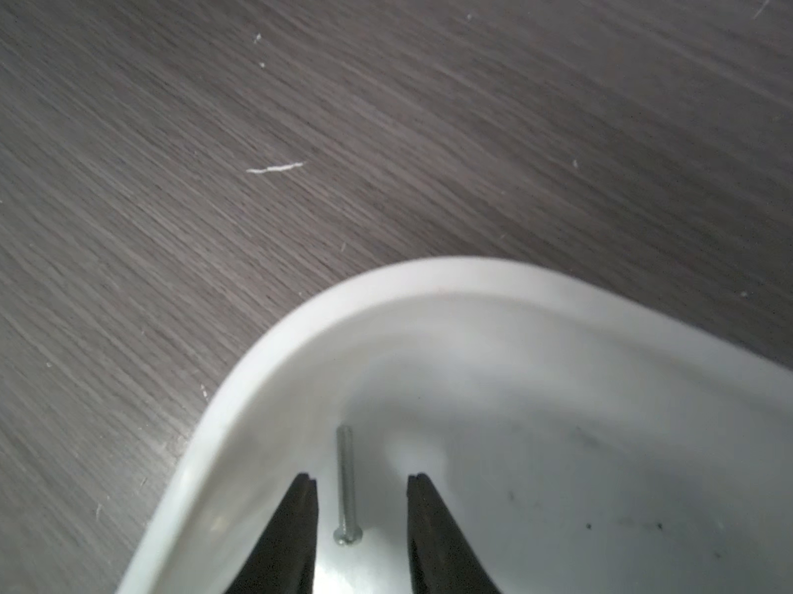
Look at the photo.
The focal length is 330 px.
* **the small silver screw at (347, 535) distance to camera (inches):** 4.3
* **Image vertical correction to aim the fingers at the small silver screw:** down
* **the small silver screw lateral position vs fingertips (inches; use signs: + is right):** -0.4
